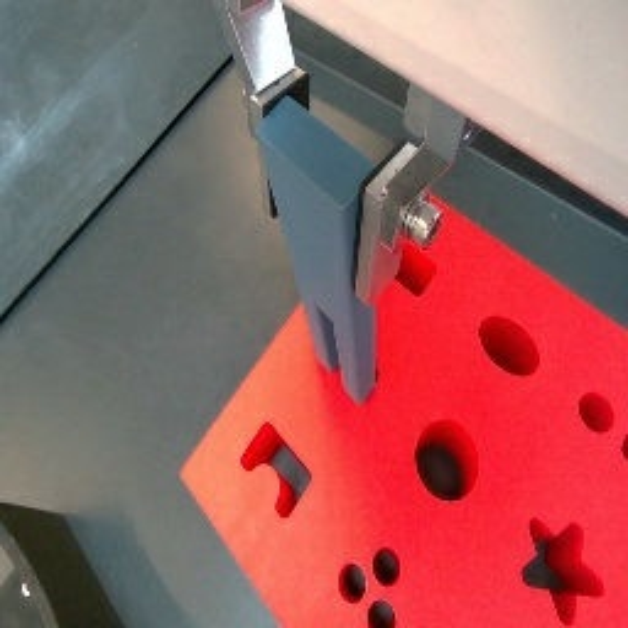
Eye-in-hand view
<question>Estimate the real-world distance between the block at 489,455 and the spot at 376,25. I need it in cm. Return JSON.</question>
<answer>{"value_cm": 19.4}</answer>
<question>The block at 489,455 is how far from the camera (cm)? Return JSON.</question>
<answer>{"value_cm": 21.7}</answer>
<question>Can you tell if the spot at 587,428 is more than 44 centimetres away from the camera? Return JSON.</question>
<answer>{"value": false}</answer>
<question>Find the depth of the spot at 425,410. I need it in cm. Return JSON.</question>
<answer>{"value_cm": 23.1}</answer>
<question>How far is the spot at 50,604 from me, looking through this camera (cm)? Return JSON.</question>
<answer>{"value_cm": 22.1}</answer>
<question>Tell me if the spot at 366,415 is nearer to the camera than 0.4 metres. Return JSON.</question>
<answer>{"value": true}</answer>
